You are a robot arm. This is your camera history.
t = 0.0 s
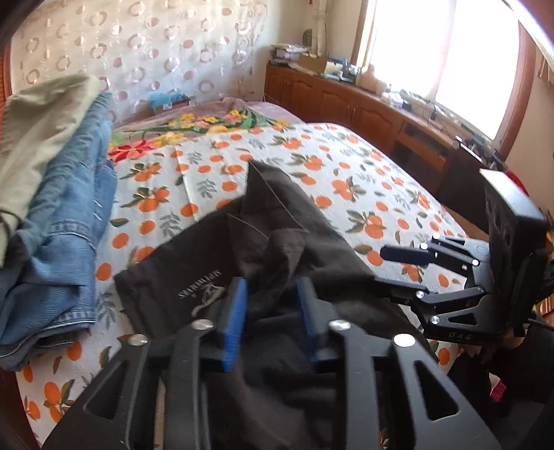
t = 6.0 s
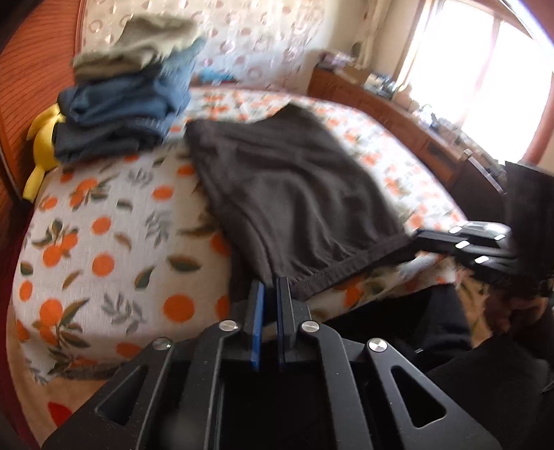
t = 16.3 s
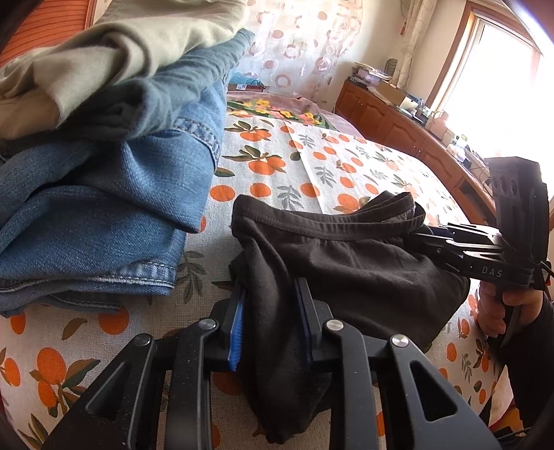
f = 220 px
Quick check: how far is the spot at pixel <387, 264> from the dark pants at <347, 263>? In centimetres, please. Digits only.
3.8
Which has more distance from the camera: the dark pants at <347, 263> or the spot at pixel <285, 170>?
spot at pixel <285, 170>
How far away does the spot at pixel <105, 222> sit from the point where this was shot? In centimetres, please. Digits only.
6.0
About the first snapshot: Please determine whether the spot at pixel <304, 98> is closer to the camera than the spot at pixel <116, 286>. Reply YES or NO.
NO
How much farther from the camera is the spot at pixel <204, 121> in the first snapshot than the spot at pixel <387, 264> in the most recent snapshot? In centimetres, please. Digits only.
85.9
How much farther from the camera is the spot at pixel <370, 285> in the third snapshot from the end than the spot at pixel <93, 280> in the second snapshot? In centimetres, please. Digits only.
5.5
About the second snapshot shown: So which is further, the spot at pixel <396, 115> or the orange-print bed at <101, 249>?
spot at pixel <396, 115>
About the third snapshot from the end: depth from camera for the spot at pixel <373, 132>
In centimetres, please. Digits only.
129.7
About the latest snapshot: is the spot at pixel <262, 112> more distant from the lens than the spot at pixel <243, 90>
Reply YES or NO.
NO
